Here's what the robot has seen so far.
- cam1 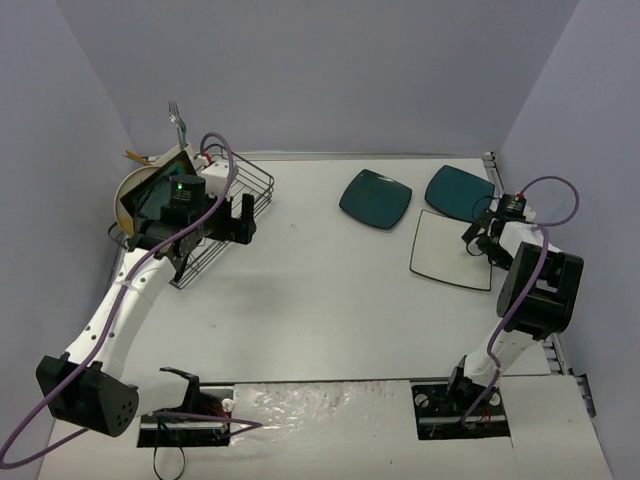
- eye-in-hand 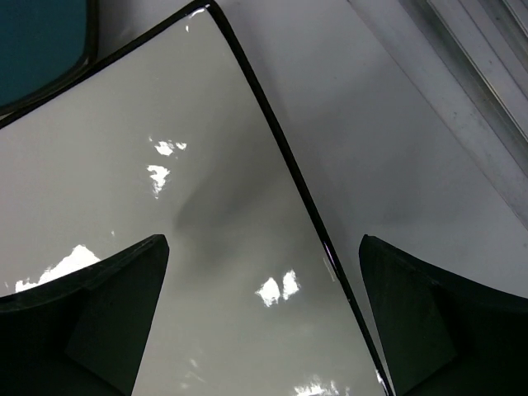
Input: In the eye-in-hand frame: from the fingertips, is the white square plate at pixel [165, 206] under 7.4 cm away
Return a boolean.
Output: True
